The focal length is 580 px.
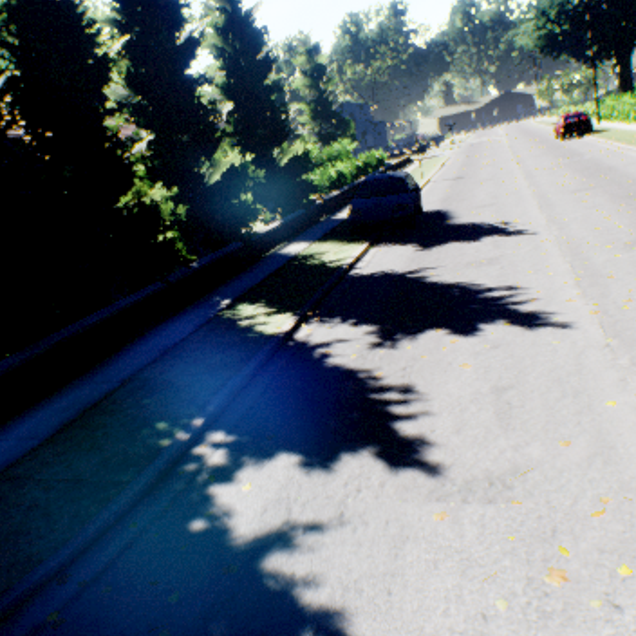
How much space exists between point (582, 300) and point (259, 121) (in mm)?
16525

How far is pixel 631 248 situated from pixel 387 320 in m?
4.85

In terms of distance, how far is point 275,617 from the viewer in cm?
390

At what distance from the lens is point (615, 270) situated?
32.8 ft

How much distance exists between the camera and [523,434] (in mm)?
5618

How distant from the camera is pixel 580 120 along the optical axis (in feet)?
131

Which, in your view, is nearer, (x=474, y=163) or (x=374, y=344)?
(x=374, y=344)

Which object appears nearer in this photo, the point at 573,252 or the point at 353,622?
the point at 353,622

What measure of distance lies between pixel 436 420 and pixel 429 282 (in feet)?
18.4

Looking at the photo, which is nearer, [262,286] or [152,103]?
[262,286]

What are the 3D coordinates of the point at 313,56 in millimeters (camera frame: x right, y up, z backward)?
(-718, 29366, -63314)

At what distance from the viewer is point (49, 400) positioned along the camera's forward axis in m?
8.45

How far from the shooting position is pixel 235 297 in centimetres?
1293

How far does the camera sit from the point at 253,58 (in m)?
21.8

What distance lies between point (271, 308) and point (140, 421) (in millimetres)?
4709

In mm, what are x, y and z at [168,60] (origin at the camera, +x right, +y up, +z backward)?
(-4218, 7278, -15407)

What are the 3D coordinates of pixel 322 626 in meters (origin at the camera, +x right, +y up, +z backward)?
(0.00, -1.91, -3.79)

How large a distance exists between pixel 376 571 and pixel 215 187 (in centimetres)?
1387

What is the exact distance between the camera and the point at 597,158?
26443mm

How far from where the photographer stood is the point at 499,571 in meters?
4.05

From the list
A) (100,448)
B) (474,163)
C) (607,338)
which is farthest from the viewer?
(474,163)

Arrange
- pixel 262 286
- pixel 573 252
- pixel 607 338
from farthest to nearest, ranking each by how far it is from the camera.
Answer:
pixel 262 286
pixel 573 252
pixel 607 338

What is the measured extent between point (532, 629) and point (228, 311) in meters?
8.88
